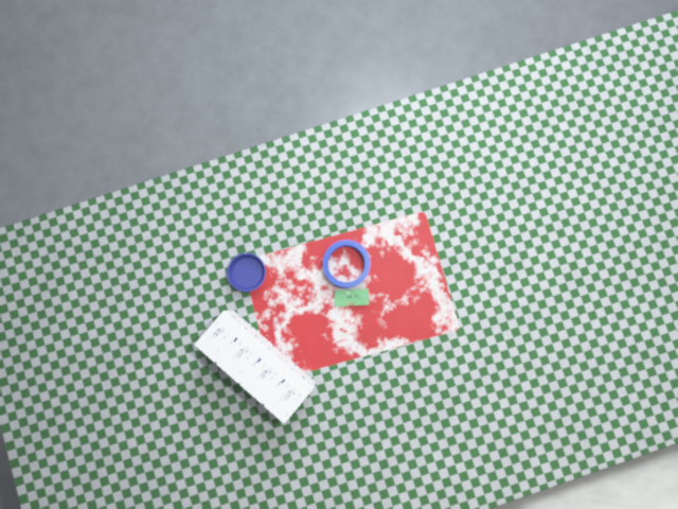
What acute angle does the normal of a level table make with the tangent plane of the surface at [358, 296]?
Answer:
90 deg.
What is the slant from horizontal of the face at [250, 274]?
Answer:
0 deg.
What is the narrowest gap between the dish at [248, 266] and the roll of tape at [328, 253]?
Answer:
11.8 centimetres.
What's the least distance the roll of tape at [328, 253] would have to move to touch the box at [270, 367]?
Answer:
17.6 centimetres.
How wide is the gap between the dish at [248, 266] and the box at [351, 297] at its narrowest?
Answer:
14.4 centimetres.
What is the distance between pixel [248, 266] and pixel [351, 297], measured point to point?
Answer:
22.3 centimetres.
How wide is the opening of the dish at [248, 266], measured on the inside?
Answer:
7.3 centimetres.
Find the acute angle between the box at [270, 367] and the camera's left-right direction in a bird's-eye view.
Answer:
40 deg.
